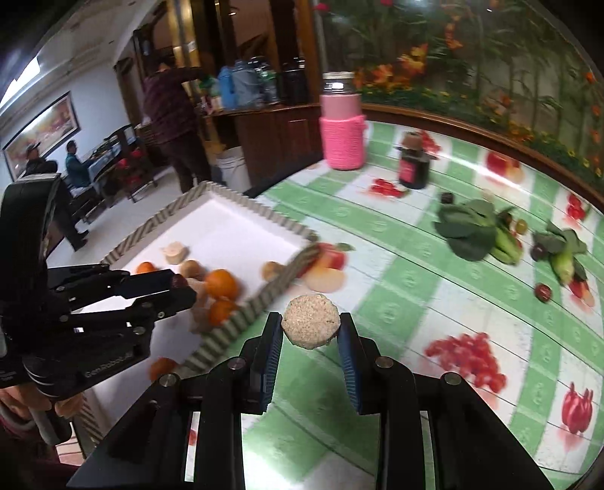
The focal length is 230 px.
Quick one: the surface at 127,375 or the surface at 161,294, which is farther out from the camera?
The surface at 127,375.
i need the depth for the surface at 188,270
About 23.1 cm.
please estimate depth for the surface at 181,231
About 30.7 cm.
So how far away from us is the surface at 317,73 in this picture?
About 99.8 cm.
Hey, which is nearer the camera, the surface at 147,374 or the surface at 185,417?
The surface at 185,417.
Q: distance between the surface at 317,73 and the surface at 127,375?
About 145.9 cm.
